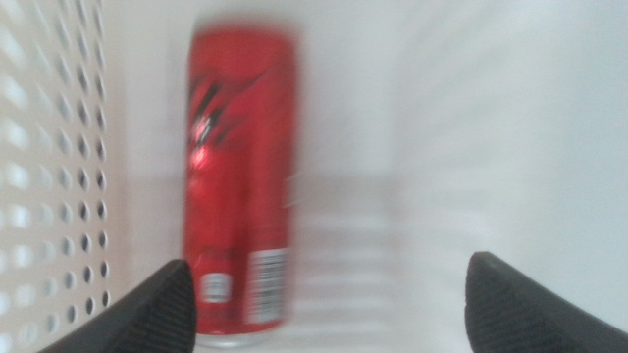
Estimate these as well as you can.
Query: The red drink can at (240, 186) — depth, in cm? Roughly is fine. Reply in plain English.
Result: The distance from the camera to the red drink can at (240, 186) is 19 centimeters.
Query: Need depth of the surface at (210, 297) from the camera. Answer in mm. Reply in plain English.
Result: Relative to the camera, the surface at (210, 297) sits at a depth of 193 millimeters.
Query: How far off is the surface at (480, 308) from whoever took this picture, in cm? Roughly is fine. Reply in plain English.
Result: The range from the camera to the surface at (480, 308) is 11 centimeters.
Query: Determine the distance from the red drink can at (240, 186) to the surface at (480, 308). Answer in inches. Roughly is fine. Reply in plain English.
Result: The segment joining the red drink can at (240, 186) and the surface at (480, 308) has a length of 5 inches.
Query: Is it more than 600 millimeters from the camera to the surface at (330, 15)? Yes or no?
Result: no
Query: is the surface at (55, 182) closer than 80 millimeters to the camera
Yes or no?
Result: no
